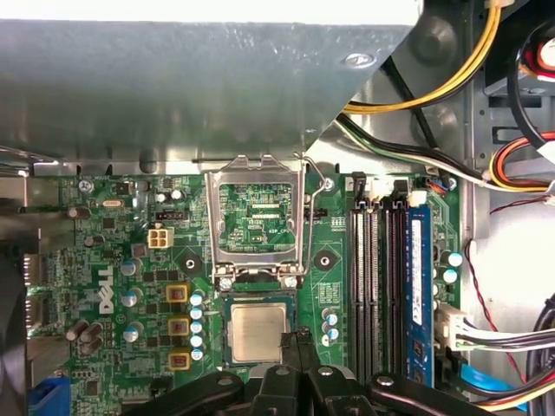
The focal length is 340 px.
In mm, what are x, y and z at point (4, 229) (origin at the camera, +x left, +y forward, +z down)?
(123, 153, 8)

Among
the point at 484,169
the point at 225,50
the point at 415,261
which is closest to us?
the point at 225,50

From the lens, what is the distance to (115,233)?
188mm

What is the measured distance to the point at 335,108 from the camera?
97mm

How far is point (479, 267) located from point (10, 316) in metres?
0.242

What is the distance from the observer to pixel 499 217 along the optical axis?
214 millimetres

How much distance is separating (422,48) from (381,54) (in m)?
0.177

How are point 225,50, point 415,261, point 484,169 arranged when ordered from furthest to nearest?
point 484,169 > point 415,261 > point 225,50

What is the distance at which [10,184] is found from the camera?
0.156 m

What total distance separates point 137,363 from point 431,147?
21.0 centimetres

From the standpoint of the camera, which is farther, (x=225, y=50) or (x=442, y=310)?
(x=442, y=310)

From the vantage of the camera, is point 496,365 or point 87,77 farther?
point 496,365

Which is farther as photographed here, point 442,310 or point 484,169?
point 484,169

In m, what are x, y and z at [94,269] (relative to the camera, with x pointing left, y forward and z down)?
(0.101, 0.188, 0.031)

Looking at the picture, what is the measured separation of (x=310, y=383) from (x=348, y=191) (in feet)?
0.379

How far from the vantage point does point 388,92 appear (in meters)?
0.207

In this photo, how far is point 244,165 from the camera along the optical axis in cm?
16.4

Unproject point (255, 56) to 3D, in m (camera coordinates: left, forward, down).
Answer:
(0.004, 0.063, -0.029)

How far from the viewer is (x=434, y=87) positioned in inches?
8.23

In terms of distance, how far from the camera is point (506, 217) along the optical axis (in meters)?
0.214

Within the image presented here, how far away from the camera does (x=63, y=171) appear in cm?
19.4

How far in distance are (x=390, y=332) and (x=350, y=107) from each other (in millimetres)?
124

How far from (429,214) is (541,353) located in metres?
0.080
